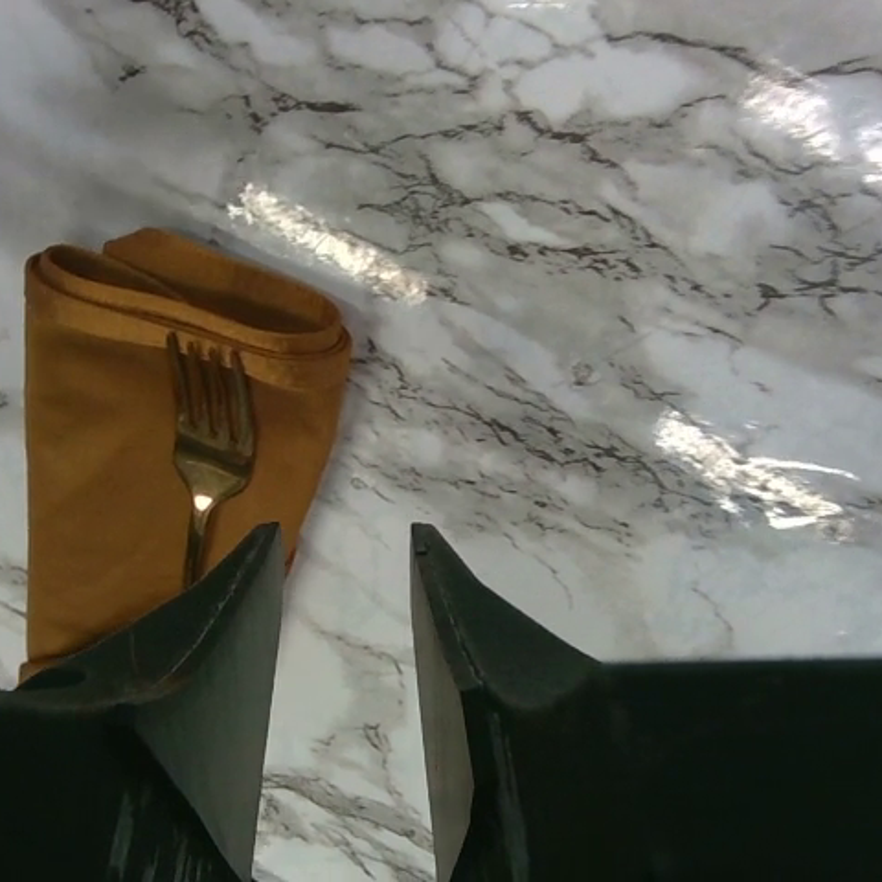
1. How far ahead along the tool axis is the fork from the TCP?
around 2 inches
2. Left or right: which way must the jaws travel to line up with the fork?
left
